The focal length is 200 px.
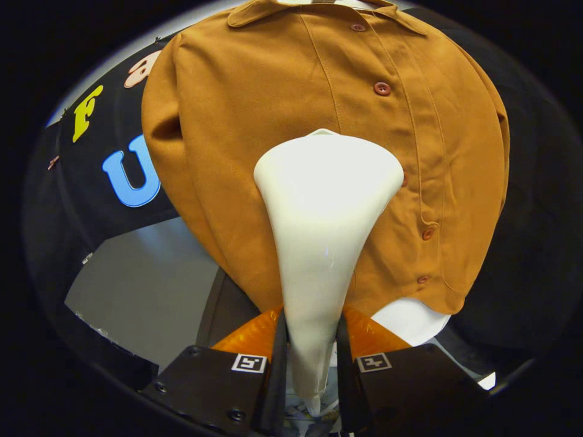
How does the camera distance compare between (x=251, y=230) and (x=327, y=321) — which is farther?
(x=251, y=230)

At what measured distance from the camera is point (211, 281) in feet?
0.562

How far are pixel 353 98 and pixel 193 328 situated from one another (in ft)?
0.823

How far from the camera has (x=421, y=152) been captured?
14.6 centimetres

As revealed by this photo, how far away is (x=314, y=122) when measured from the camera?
0.142 m

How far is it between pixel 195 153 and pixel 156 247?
221 millimetres

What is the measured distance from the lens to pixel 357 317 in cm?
11.0

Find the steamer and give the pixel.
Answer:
[323,206]

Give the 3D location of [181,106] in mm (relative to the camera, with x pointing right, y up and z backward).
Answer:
(-102, 115, -130)

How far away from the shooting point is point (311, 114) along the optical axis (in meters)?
0.139

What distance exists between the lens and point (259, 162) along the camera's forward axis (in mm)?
150

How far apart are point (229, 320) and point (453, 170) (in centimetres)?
28.7

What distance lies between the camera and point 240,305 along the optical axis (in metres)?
0.195

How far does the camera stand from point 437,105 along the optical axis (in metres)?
0.120

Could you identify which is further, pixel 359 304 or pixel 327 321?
pixel 359 304

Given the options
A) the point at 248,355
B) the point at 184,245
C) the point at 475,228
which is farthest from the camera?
the point at 184,245

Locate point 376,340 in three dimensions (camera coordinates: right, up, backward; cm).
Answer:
(4.3, -7.4, -7.9)

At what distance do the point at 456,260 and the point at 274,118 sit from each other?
27.7 cm

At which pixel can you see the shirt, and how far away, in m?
(260, 97), 0.131 m
